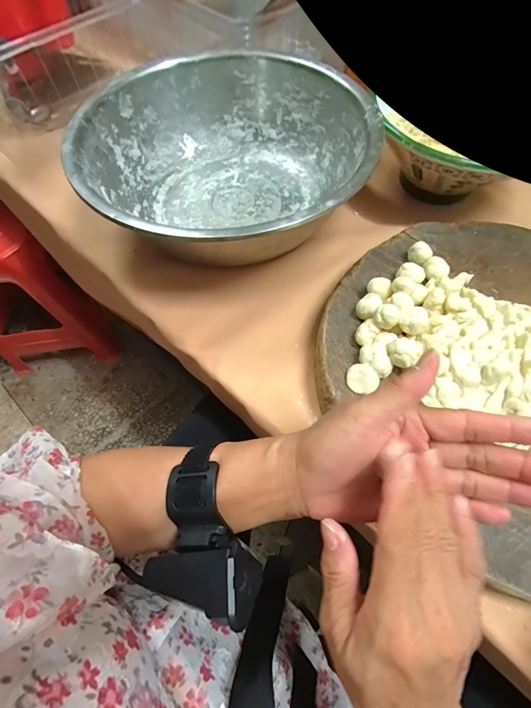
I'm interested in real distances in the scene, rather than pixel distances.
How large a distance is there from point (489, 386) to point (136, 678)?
289mm

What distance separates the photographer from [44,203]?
0.450 meters

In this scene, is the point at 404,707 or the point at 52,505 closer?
the point at 404,707

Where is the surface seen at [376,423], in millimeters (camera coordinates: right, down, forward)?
(62, 39, 175)

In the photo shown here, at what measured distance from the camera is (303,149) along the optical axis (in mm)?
462

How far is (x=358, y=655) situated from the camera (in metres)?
0.150

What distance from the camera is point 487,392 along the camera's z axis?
23.9 cm

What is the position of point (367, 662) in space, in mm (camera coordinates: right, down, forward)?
(48, 145, 147)

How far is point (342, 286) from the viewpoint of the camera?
0.328 meters

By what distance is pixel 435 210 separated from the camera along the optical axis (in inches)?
17.62

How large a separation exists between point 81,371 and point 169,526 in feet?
3.450

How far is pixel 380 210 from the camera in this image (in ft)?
1.445

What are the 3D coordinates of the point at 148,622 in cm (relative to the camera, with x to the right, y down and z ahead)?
(-8.6, 19.8, 23.1)

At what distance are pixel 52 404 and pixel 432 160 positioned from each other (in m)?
1.203

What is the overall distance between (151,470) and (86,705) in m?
0.112

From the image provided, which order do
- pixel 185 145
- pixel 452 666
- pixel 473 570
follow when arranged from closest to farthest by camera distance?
pixel 452 666
pixel 473 570
pixel 185 145

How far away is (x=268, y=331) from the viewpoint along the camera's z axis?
34.9cm

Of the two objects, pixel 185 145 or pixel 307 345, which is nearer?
pixel 307 345

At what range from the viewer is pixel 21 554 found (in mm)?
159

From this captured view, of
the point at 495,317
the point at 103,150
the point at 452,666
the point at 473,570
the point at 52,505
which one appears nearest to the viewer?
the point at 452,666

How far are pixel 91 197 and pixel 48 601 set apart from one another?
312 millimetres

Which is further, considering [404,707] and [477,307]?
[477,307]

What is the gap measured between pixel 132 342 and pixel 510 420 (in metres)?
1.095
